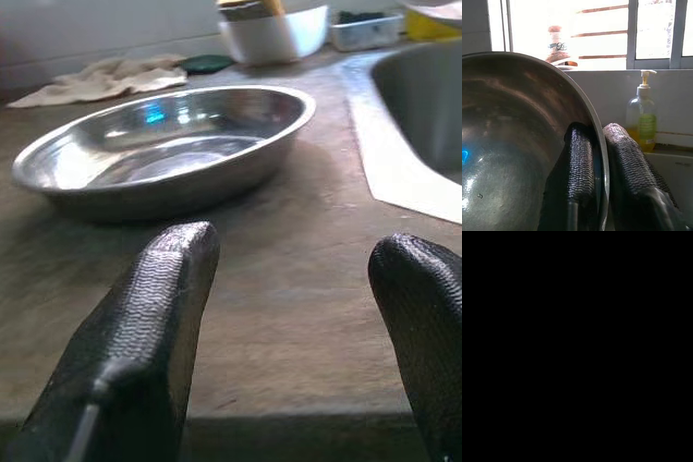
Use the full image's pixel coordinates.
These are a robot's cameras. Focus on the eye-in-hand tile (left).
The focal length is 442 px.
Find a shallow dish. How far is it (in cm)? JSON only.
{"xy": [163, 145], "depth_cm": 30.4}
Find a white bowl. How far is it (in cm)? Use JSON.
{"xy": [267, 19], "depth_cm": 49.2}
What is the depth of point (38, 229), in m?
0.229
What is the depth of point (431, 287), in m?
0.076
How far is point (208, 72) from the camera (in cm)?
56.2
